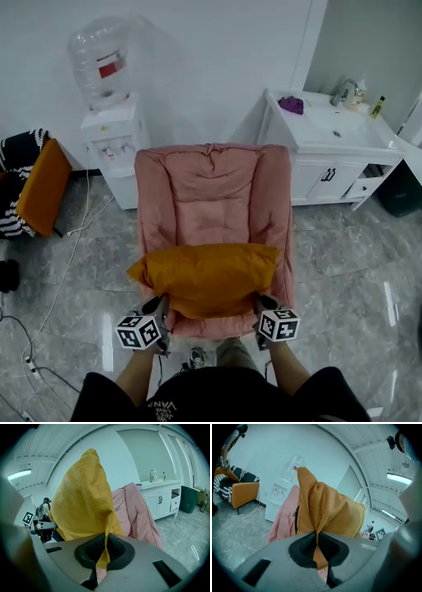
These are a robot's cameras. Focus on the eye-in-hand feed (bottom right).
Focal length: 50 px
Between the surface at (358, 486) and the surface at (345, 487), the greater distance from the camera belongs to the surface at (358, 486).
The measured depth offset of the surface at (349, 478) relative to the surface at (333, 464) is 18in.
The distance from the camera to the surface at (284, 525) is 11in.
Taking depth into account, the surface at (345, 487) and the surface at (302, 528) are 77in apart.
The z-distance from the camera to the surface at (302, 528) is 4in.
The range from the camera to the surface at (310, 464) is 36in.
